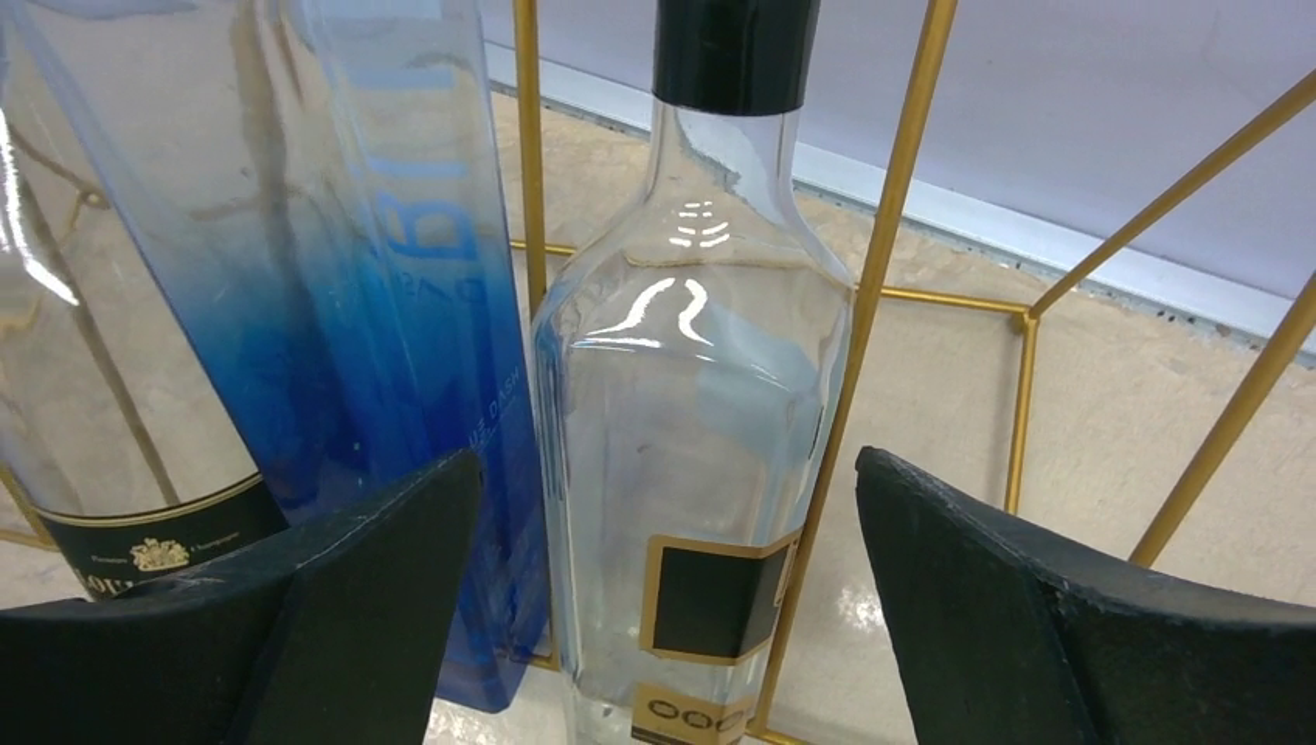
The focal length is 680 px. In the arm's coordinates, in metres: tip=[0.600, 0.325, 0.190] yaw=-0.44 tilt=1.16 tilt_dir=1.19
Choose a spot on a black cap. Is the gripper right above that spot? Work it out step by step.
Black cap: pixel (733, 47)
Spot straight below the gripper: (663, 502)
Gap right in the picture ≈ 0.019 m
Gap up in the picture ≈ 0.068 m
Picture right, in the arm's axes = (cos(yaw), sin(yaw)) = (cos(-0.44), sin(-0.44)) = (0.905, -0.426)
Picture up, in the arm's axes = (-sin(yaw), cos(yaw)) = (0.426, 0.905)
Move = gap right * picture right + gap up * picture up = 0.019 * (0.905, -0.426) + 0.068 * (0.426, 0.905) = (0.046, 0.053) m
Target = tip + move = (0.600, 0.325) + (0.046, 0.053) = (0.646, 0.378) m
Length of the move = sqrt(0.046^2 + 0.053^2) = 0.070 m
Lined up (within 0.02 m)? 0.070 >= 0.02, so no
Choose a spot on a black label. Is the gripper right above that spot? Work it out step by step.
Black label: pixel (714, 582)
Spot straight below the gripper: (663, 502)
Gap right in the picture ≈ 0.009 m
Gap up in the picture ≈ -0.015 m
Picture right, in the arm's axes = (cos(yaw), sin(yaw)) = (cos(-0.44), sin(-0.44)) = (0.905, -0.426)
Picture up, in the arm's axes = (-sin(yaw), cos(yaw)) = (0.426, 0.905)
Move = gap right * picture right + gap up * picture up = 0.009 * (0.905, -0.426) + (-0.015) * (0.426, 0.905) = (0.002, -0.017) m
Target = tip + move = (0.600, 0.325) + (0.002, -0.017) = (0.602, 0.308) m
Length of the move = sqrt(0.002^2 + (-0.017)^2) = 0.017 m
Lined up (within 0.02 m)? 0.017 < 0.02, so yes
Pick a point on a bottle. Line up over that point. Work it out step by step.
Bottle: pixel (692, 318)
Spot straight below the gripper: (663, 502)
Gap right in the picture ≈ 0.009 m
Gap up in the picture ≈ 0.032 m
Picture right, in the arm's axes = (cos(yaw), sin(yaw)) = (cos(-0.44), sin(-0.44)) = (0.905, -0.426)
Picture up, in the arm's axes = (-sin(yaw), cos(yaw)) = (0.426, 0.905)
Move = gap right * picture right + gap up * picture up = 0.009 * (0.905, -0.426) + 0.032 * (0.426, 0.905) = (0.022, 0.025) m
Target = tip + move = (0.600, 0.325) + (0.022, 0.025) = (0.622, 0.350) m
Length of the move = sqrt(0.022^2 + 0.025^2) = 0.033 m
Already lined up (within 0.02 m)? 0.033 >= 0.02, so no
